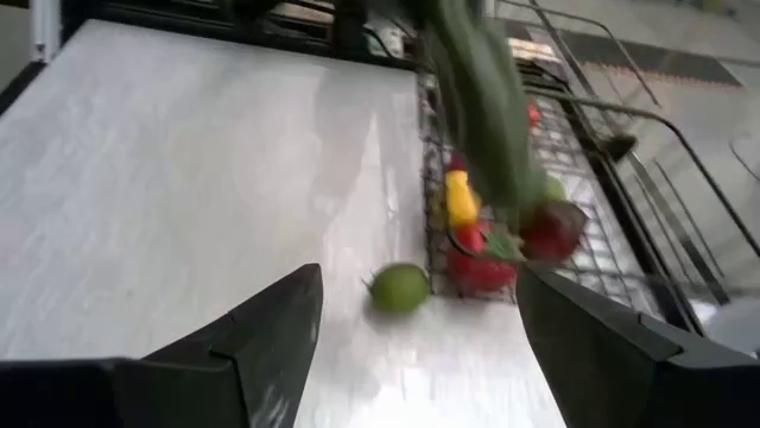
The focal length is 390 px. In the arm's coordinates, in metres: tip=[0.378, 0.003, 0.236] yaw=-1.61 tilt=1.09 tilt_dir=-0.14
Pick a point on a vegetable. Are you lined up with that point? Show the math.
Vegetable: at (482, 107)
Where the gripper would land if lowered straight down: below the image
Gap right in the image: about 0.031 m
Gap up in the image: about 0.090 m
Image right, in the arm's axes = (cos(yaw), sin(yaw)) = (cos(-1.61), sin(-1.61)) = (-0.039, -0.999)
Image up, in the arm's axes = (-sin(yaw), cos(yaw)) = (0.999, -0.039)
Move = gap right * image right + gap up * image up = 0.031 * (-0.039, -0.999) + 0.090 * (0.999, -0.039) = (0.089, -0.034) m
Goal = tip + move = (0.378, 0.003) + (0.089, -0.034) = (0.467, -0.031) m
Distance to move = sqrt(0.089^2 + (-0.034)^2) = 0.095 m
Lined up (within 0.02 m)? 0.095 >= 0.02, so no
